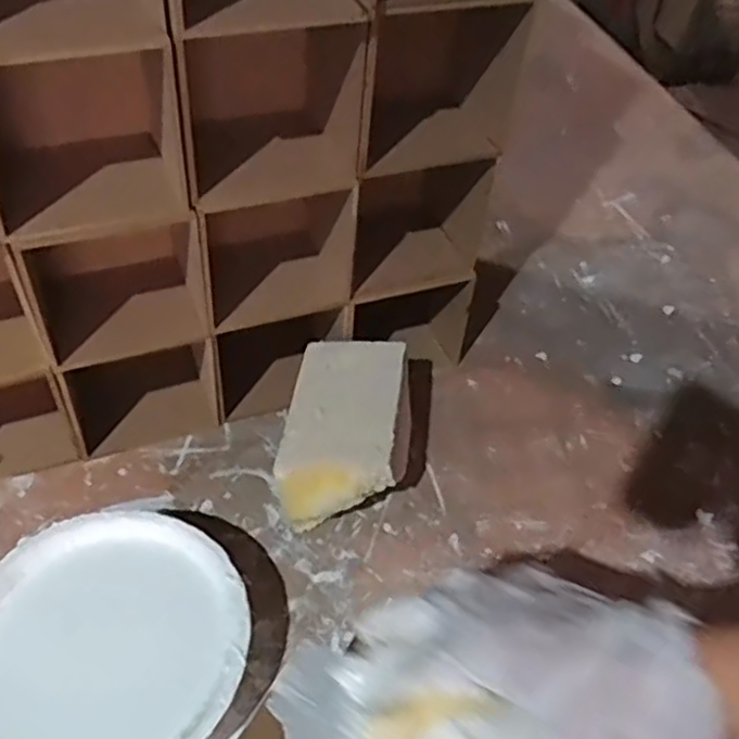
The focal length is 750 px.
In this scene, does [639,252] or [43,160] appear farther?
[639,252]

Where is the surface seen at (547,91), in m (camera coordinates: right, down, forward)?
(0.234, -0.366, 0.994)

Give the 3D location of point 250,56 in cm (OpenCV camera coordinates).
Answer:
(-8.3, -21.6, 51.5)

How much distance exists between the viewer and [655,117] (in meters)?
0.95

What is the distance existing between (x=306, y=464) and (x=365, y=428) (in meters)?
0.05

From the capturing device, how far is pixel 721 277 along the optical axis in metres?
0.78

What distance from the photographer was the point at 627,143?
93.8 centimetres

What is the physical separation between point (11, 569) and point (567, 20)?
1036 millimetres

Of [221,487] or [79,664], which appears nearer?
[79,664]

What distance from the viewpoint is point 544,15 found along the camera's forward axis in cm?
106.2

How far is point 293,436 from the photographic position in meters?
0.53

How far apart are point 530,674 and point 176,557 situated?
264 millimetres

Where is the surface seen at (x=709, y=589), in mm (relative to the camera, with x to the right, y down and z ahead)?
(242, 157, 551)

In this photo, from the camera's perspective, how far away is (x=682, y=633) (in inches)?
12.44

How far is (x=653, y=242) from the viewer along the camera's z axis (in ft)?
2.65

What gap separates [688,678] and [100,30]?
0.41 meters

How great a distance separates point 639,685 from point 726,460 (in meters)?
0.38

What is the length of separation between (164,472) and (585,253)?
490 millimetres

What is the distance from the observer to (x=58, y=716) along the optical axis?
43.8 centimetres

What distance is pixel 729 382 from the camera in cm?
68.5

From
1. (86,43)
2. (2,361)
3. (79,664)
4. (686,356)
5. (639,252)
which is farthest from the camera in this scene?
(639,252)

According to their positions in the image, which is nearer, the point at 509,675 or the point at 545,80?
the point at 509,675

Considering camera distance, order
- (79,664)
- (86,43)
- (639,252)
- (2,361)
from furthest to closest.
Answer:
(639,252)
(2,361)
(79,664)
(86,43)
